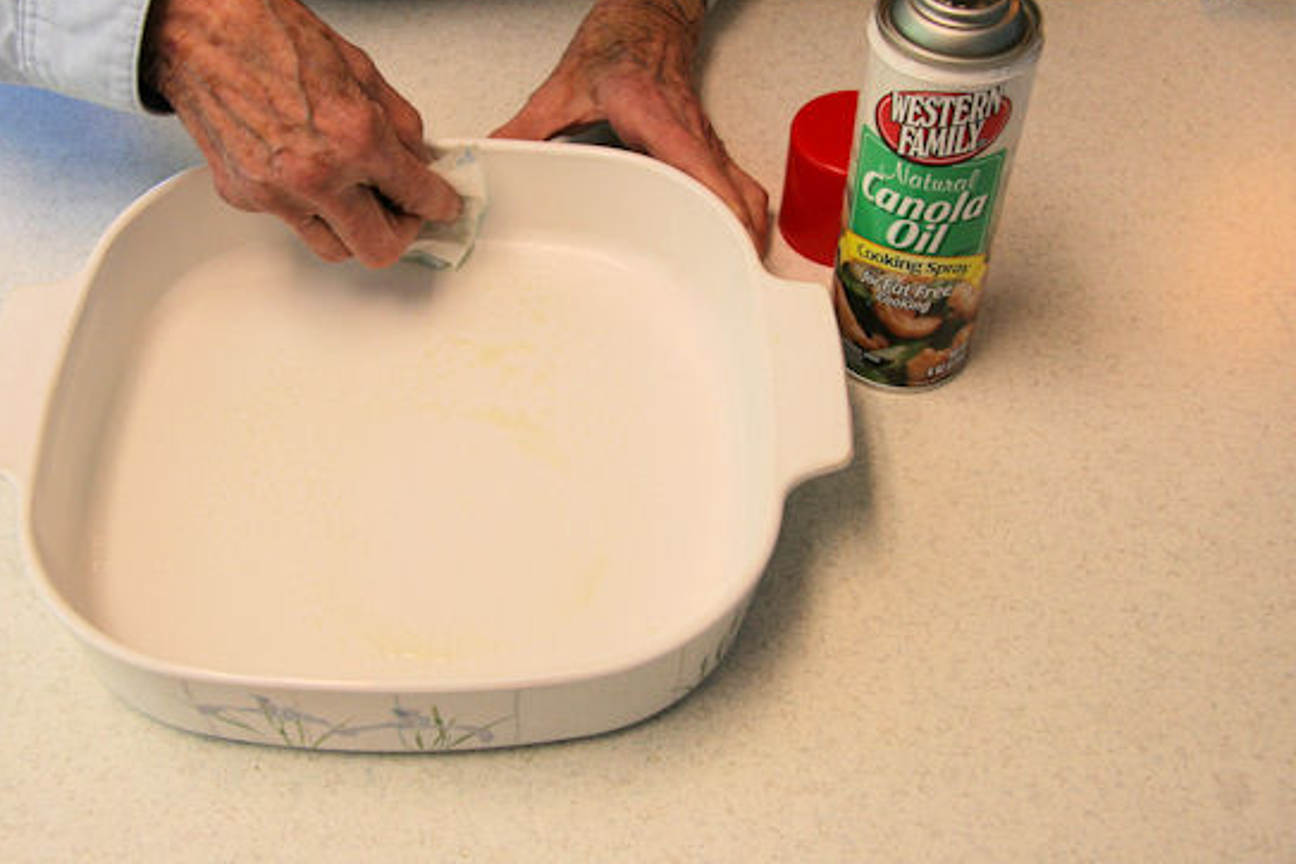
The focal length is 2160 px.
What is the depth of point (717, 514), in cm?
78.1
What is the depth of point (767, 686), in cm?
74.4
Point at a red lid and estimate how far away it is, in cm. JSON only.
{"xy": [817, 175], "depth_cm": 84.5}
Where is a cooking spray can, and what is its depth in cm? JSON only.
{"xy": [929, 165], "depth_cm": 73.3}
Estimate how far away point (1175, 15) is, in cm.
98.3
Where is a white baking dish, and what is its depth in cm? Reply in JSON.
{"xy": [416, 457], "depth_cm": 80.1}
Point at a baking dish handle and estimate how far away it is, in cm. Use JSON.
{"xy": [807, 380], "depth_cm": 75.1}
